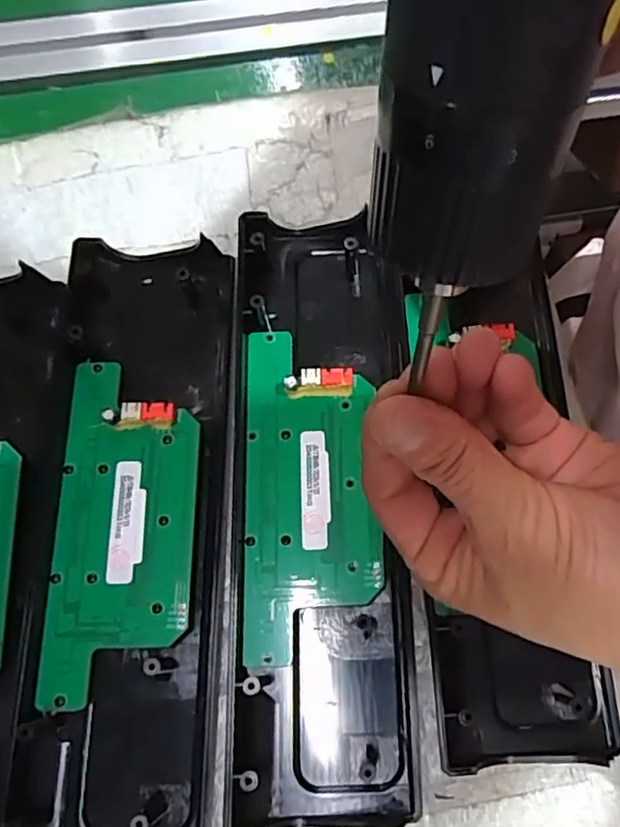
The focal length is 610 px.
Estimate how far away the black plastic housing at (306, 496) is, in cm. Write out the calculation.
Edges: (321, 227), (321, 826)
True size ≈ 24.6 cm
Size in the image = 826 - 227 = 599 px
Distance from the camera = focal length * true size / size in the image = 610 * 24.6 / 599 = 25.1 cm
